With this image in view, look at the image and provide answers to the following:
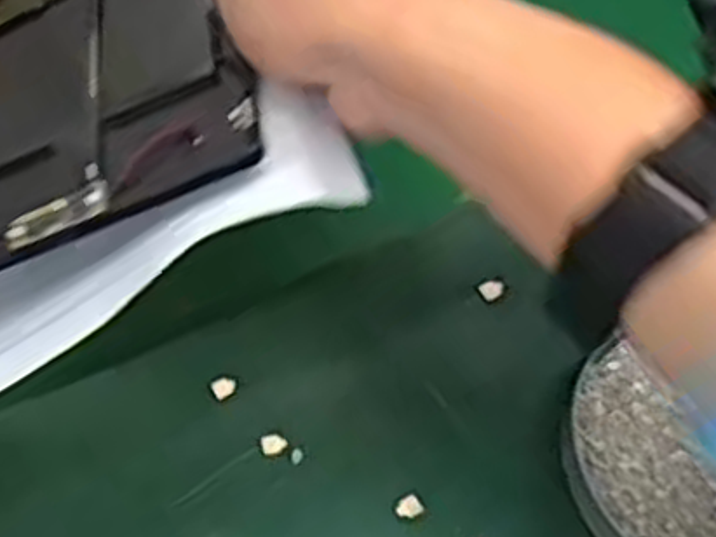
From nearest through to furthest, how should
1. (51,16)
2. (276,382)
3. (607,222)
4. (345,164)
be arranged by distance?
(607,222) < (345,164) < (276,382) < (51,16)

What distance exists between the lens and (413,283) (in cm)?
47.9

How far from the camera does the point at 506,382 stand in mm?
459

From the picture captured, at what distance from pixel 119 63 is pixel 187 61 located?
3.5cm

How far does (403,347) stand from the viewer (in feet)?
1.52

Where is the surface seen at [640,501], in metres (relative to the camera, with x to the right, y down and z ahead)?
(0.092, 0.078, 0.426)

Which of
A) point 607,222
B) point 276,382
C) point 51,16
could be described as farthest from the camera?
point 51,16

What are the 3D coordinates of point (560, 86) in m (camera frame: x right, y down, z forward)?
(0.052, -0.048, 0.330)

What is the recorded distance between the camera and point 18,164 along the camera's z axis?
1.410 feet

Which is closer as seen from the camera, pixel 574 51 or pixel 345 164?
pixel 574 51

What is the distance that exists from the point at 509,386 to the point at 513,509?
0.154 feet

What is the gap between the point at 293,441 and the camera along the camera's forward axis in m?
0.44

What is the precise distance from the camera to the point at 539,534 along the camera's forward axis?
1.420ft

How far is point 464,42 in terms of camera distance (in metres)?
0.34

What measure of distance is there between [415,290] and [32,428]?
0.16m

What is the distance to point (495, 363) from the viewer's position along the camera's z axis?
18.22 inches

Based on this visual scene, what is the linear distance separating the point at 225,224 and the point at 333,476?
0.10 meters

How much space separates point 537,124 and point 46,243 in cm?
16.7

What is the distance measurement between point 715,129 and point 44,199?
0.22m

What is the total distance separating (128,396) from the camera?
440 millimetres

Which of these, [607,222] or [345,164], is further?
[345,164]

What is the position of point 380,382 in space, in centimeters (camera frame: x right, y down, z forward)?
(0.7, 4.3, 45.6)

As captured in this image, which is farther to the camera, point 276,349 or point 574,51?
point 276,349
